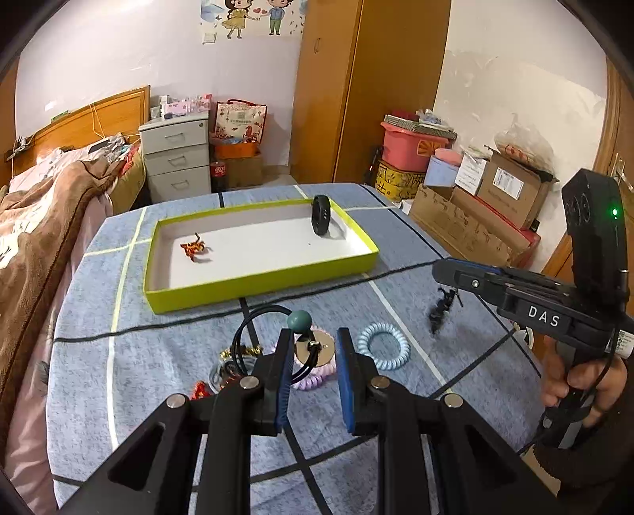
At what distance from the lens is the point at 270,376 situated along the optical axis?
0.079 meters

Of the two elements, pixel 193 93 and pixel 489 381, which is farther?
pixel 193 93

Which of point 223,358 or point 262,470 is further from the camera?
point 223,358

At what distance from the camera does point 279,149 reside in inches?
67.96

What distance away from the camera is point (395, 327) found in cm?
24.6

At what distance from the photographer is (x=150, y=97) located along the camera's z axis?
3.439 feet

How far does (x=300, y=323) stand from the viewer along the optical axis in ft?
0.397

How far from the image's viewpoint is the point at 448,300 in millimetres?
177

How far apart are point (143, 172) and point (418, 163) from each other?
1.437 m

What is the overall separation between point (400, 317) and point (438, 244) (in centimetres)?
20.5

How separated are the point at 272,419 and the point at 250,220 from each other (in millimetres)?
335

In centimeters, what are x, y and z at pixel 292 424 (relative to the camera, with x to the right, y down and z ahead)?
(-1.7, 12.0, 16.6)

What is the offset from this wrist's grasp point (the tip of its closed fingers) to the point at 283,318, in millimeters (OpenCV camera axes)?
(-29, 11, 112)

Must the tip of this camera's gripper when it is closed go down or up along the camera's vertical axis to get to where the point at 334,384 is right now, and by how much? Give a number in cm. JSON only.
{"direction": "down", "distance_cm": 6.3}

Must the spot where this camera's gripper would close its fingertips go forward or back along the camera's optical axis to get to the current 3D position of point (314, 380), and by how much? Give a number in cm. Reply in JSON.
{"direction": "forward", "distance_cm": 6.2}

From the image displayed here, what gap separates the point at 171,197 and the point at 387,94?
1.307 m

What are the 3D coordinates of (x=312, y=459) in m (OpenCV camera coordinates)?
(0.000, 0.141, 0.146)

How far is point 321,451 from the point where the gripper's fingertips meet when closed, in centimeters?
10.5

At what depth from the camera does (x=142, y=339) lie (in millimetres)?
195

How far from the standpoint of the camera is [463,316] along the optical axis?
0.272 meters

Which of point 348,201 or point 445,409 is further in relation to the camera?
point 348,201

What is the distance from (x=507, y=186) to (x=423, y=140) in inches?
17.96

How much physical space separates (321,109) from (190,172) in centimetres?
81.2

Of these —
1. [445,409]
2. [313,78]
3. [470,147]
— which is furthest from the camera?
[313,78]

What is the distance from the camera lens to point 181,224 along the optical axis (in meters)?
0.317

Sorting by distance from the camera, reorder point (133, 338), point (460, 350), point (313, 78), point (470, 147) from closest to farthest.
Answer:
point (133, 338)
point (460, 350)
point (470, 147)
point (313, 78)

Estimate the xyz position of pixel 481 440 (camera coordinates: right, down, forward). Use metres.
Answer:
(0.046, 0.046, 0.043)
